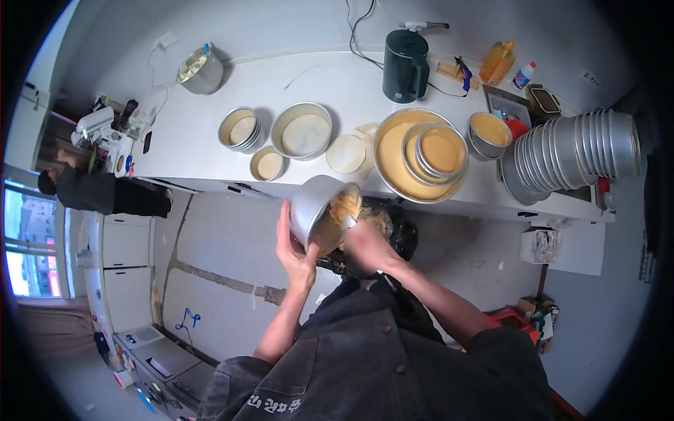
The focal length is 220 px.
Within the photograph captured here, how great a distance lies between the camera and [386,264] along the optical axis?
1.325ft

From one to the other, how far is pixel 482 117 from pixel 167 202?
261.0 centimetres

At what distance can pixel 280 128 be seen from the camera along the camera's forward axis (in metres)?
0.764

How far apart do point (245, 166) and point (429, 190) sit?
768 millimetres

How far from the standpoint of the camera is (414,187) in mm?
682

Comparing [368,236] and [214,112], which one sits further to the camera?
[214,112]

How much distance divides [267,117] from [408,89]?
1.862 feet

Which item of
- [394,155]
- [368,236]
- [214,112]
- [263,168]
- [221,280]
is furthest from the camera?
[221,280]

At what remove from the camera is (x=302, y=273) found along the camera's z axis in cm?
35.8

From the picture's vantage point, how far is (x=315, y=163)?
0.747m

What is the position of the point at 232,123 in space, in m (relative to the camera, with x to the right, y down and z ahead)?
(-0.397, -0.324, 0.757)

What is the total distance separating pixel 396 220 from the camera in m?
0.900

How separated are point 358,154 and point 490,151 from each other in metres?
0.469

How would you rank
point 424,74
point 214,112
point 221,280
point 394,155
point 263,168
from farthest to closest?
point 221,280
point 214,112
point 263,168
point 394,155
point 424,74

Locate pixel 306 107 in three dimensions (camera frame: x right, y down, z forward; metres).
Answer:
(-0.099, -0.381, 0.788)

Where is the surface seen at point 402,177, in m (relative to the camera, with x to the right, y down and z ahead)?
(0.233, -0.089, 0.686)

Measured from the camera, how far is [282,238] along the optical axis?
371mm

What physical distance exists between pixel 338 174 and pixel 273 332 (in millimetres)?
536

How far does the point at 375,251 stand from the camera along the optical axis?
1.393ft

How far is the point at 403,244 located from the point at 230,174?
839mm

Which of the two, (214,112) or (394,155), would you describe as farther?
(214,112)

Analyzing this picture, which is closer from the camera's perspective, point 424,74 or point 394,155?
point 424,74

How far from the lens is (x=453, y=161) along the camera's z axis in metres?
0.607
